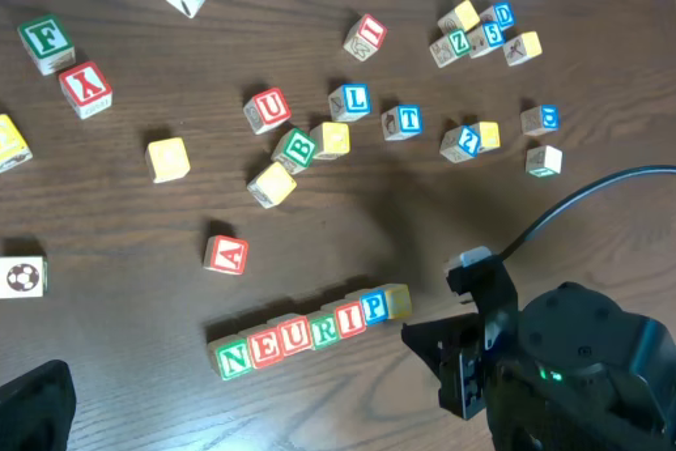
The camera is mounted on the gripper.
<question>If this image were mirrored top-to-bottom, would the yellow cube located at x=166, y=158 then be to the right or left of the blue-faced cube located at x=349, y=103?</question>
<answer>left</answer>
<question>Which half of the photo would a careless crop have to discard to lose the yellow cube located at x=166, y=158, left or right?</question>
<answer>left</answer>
